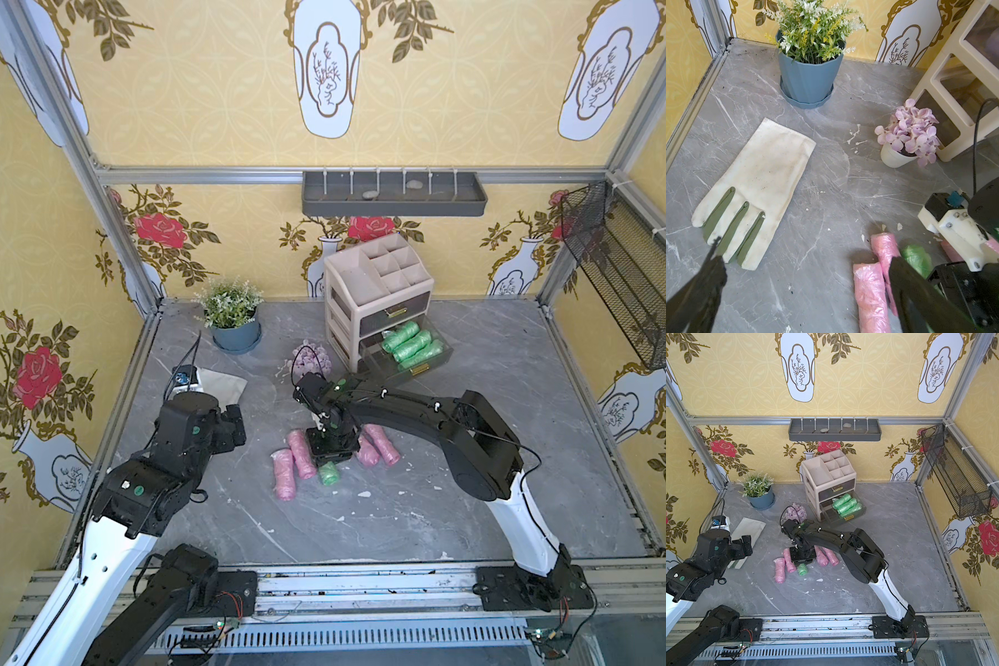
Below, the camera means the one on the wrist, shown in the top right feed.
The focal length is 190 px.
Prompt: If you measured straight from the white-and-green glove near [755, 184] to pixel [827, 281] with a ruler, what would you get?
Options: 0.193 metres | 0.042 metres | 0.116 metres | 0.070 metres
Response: 0.193 metres

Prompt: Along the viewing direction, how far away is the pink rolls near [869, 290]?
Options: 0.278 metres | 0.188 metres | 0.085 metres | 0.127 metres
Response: 0.278 metres

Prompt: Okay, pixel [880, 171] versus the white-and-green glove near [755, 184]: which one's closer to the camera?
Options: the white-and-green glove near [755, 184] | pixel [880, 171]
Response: the white-and-green glove near [755, 184]

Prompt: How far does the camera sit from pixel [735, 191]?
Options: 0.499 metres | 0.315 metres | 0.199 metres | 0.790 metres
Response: 0.315 metres

